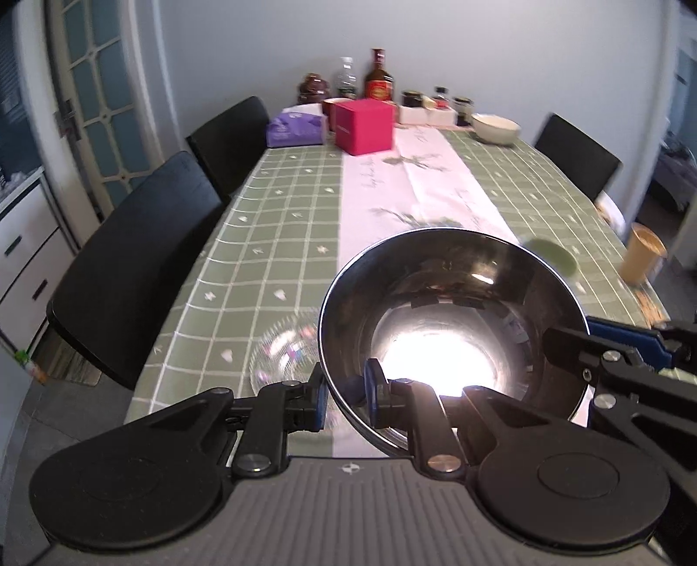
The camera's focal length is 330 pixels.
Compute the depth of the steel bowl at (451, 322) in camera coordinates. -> ~17.4 cm.
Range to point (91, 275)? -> ~29.9 cm.
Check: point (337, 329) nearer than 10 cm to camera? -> No.
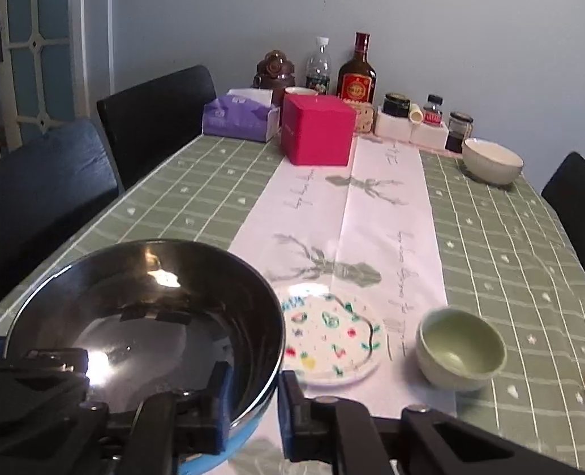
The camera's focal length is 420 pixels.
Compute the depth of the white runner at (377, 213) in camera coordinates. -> ~68.6 cm.
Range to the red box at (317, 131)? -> ~78.2 cm.
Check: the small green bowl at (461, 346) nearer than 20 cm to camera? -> No.
